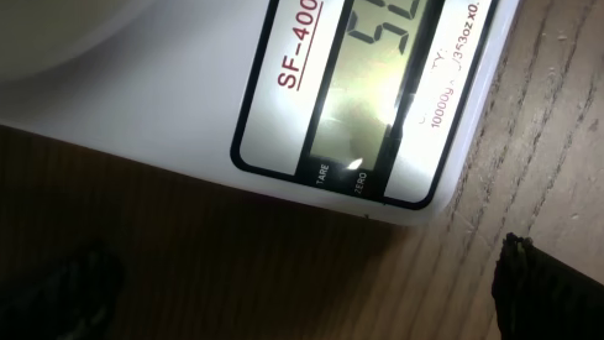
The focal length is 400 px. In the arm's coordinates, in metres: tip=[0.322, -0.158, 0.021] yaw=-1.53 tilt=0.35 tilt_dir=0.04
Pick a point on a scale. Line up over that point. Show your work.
Scale: at (222, 47)
Spot straight below the gripper: (308, 220)
Gap right in the image ≈ -0.021 m
Gap up in the image ≈ 0.051 m
Image right, in the arm's axes = (cos(yaw), sin(yaw)) = (cos(-1.53), sin(-1.53)) = (0.041, -0.999)
Image up, in the arm's axes = (-sin(yaw), cos(yaw)) = (0.999, 0.041)
Move = gap right · image right + gap up · image up = -0.021 · (0.041, -0.999) + 0.051 · (0.999, 0.041) = (0.050, 0.023) m
Target = tip + move = (0.322, -0.158) + (0.050, 0.023) = (0.372, -0.135) m
Distance to move = √(0.050² + 0.023²) = 0.055 m
Lined up already (within 0.02 m)? 0.055 ≥ 0.02, so no
